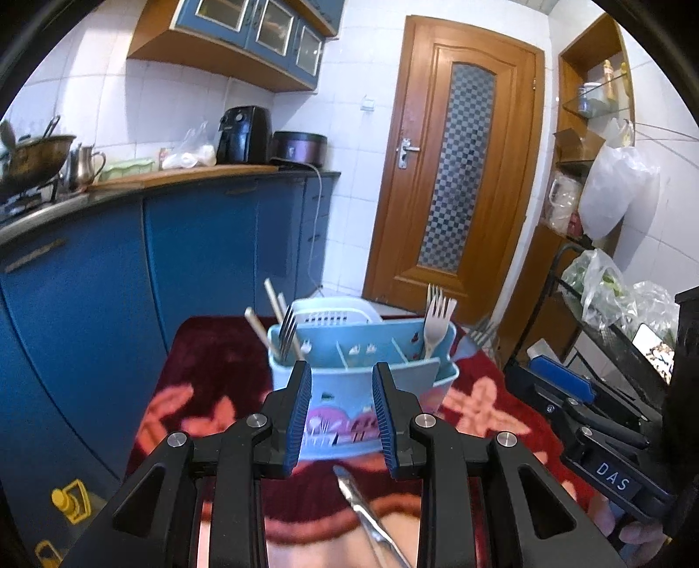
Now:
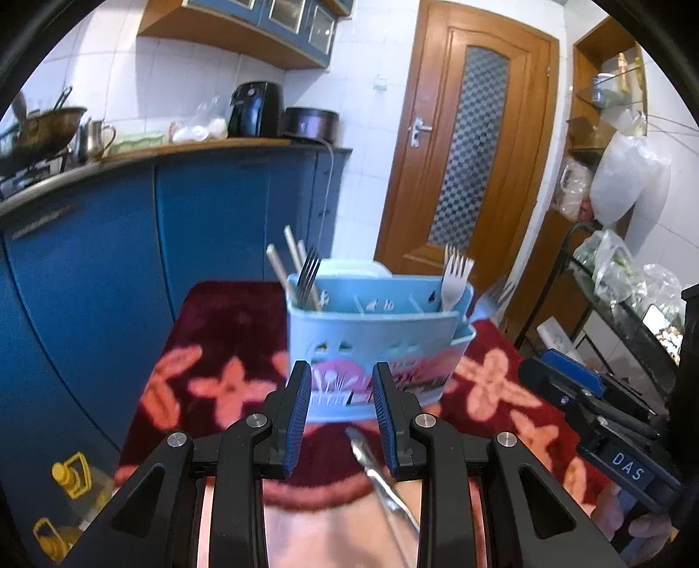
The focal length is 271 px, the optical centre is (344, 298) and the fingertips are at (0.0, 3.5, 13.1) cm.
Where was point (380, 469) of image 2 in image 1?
[366, 505]
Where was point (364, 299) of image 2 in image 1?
[346, 345]
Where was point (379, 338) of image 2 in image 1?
[360, 388]
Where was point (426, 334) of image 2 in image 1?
[406, 380]
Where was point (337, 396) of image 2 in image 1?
[322, 437]
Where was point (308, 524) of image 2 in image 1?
[299, 556]
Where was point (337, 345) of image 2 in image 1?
[319, 395]
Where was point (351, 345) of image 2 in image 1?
[332, 395]
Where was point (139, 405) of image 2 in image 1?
[135, 442]
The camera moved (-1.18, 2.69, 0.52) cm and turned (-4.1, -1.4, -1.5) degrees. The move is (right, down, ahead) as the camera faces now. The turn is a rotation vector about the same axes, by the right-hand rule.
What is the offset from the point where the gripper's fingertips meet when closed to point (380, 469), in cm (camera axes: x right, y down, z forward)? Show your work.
Same point in image 1: (366, 505)
Lens distortion: too large to triangulate
Depth ~ 21.4 cm
Right of the camera ~ 3.3 cm
Down from the camera ~ 15.9 cm
From the fingertips = (right, down, depth) - fingertips = (3.3, 15.9, 21.4) - (0.0, 3.5, 13.1) = (3.3, 12.4, 8.3) cm
Is that point where the fingertips would close? no
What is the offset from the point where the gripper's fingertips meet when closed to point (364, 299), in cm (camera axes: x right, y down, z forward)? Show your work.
Same point in image 1: (346, 345)
Lens distortion: small
Without the rotation = (346, 345) rotated by (4.1, 1.4, 1.5) degrees = (352, 325)
Shift in y = 325 - 299 = 26 px
Pixels from centre = 325 - 298 = 27 px
Depth = (focal length * move down - pixels from centre * move ahead) / shift = (271 * 2.69 - 27 * 0.52) / 26 = (728.99 - 14.04) / 26 = 714.95 / 26 = 27.5 cm
Right of the camera = (x - centre x) * depth / focal length = (364 - 344) * 27.5 / 271 = 2.0 cm
Down from the camera = (y - centre y) * depth / focal length = (299 - 298) * 27.5 / 271 = 0.1 cm
From the fingertips = (right, down, depth) - fingertips = (2.0, 0.1, 27.5) - (0.0, 3.5, 13.1) = (2.0, -3.4, 14.4) cm
Is that point where the fingertips would close? no
